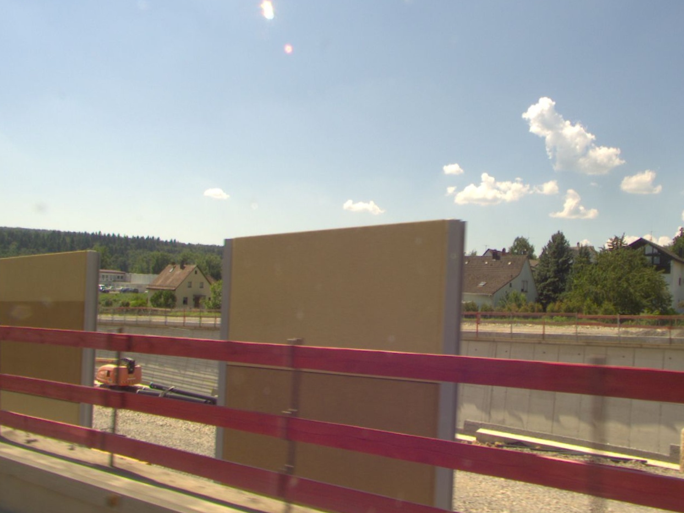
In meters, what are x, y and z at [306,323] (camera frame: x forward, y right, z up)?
(9.88, -0.64, -1.18)

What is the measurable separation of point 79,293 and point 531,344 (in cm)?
2261

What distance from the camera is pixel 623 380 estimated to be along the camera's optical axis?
84.4 ft

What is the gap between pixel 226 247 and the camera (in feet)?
36.8

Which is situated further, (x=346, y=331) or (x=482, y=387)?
(x=482, y=387)

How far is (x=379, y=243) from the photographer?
9.12 meters

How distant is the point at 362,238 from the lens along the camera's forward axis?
30.5ft

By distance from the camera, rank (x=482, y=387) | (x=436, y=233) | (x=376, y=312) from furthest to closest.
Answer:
(x=482, y=387)
(x=376, y=312)
(x=436, y=233)

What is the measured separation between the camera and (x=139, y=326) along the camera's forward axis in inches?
1910

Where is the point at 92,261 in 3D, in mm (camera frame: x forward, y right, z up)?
(14100, -6301, -147)

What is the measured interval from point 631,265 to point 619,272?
273 centimetres

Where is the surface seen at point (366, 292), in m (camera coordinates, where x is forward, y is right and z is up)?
(9.20, 0.43, -0.58)

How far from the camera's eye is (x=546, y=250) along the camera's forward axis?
7398 cm

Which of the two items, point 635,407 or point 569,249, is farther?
point 569,249

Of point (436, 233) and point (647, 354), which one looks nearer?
point (436, 233)

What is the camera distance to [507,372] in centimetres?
2899

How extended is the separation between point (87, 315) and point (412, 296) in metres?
9.37

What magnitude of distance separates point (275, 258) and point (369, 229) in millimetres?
2168

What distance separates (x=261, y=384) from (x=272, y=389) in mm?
314

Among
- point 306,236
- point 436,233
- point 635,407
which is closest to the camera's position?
point 436,233

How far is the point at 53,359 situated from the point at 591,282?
172 feet

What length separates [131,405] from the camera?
1229 inches

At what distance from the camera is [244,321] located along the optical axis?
10834 millimetres
